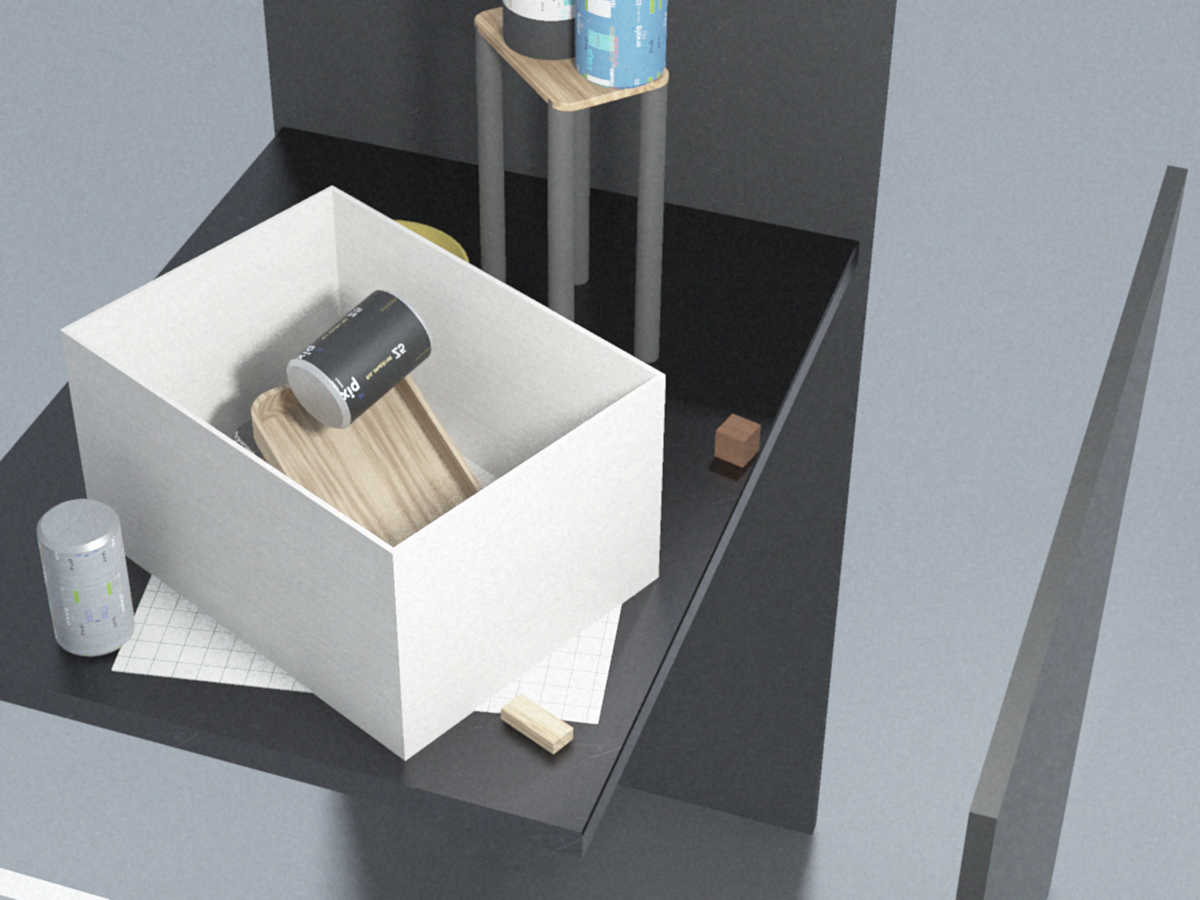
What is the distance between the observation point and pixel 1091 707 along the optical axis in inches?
128.49

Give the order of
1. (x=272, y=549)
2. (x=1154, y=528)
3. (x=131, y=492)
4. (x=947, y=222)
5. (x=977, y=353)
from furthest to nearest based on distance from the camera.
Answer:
(x=947, y=222) → (x=977, y=353) → (x=1154, y=528) → (x=131, y=492) → (x=272, y=549)

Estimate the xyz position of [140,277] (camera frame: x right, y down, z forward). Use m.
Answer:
(-0.752, -0.282, 4.006)

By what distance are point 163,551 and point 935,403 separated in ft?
6.301

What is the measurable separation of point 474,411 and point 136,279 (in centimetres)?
194.3

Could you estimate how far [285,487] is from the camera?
187.2cm

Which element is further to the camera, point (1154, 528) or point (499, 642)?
point (1154, 528)

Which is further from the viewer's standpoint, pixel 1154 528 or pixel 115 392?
pixel 1154 528

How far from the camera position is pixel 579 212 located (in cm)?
239.5

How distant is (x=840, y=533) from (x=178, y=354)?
0.919 metres

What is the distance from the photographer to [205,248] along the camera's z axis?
98.13 inches

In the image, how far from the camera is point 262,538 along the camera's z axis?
193.7 centimetres

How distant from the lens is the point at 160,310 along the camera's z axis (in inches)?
82.13

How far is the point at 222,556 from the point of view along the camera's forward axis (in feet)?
6.563

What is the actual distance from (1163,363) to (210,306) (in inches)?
83.30

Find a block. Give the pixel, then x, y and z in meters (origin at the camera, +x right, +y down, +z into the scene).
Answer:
(537, 723), at (-0.050, 0.219, 1.955)

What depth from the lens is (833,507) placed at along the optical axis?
274.4 cm

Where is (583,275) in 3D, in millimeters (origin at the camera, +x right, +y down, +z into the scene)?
(-16, -174, 2445)
